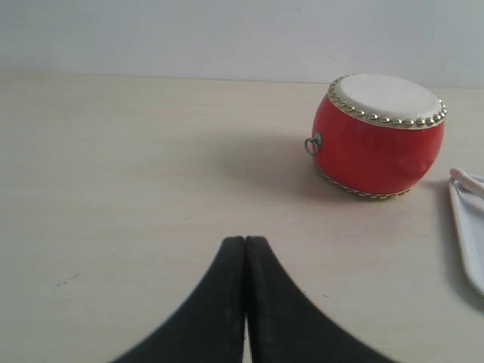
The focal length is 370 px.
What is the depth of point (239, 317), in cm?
7.5
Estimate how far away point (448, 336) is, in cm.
28.9
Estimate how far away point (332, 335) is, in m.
0.07
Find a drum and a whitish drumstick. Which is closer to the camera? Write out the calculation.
Drum: pixel (373, 143), depth: about 37.1 cm
Whitish drumstick: pixel (471, 184), depth: about 42.3 cm
Compare the depths: 37.1 < 42.3
Closer to the camera: drum
